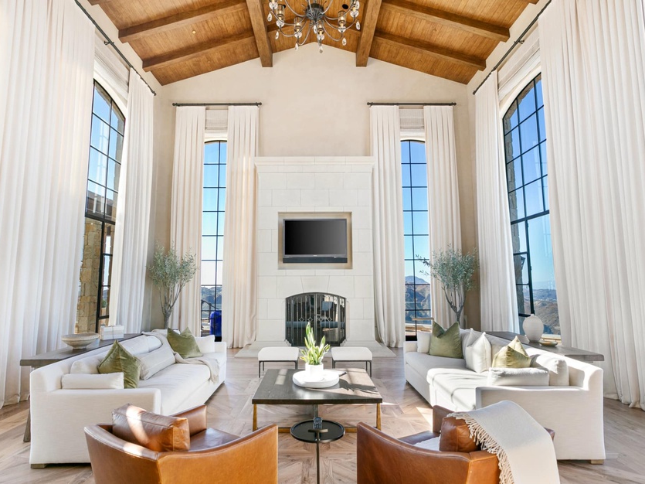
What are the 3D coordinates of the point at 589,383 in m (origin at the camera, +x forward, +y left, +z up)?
(2.79, -1.87, -0.99)

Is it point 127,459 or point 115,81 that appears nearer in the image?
point 127,459

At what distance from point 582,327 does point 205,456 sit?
4544 mm

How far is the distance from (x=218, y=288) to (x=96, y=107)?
12.8 ft

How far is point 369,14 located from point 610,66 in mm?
3962

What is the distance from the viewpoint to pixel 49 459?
2.65 meters

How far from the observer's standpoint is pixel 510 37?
654cm

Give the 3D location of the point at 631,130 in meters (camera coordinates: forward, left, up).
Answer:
(3.92, -3.05, 1.10)

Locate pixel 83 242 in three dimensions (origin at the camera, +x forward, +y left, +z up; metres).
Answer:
(5.48, 3.37, 0.00)

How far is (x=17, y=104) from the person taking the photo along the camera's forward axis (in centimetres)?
411

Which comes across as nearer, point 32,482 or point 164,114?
point 32,482

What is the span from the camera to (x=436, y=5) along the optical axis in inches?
258

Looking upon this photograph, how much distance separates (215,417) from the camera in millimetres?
3665

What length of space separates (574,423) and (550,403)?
0.70 ft

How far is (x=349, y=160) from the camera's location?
7.55 m

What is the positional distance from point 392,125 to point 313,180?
2.10 m

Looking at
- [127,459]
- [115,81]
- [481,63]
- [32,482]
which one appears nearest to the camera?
[127,459]

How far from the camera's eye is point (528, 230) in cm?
632

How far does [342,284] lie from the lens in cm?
732

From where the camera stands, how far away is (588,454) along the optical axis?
2.75 m

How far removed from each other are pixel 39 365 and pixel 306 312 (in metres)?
4.62

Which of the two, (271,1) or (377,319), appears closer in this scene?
(271,1)

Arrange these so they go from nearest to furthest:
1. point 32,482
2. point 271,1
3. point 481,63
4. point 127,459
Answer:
point 127,459
point 32,482
point 271,1
point 481,63
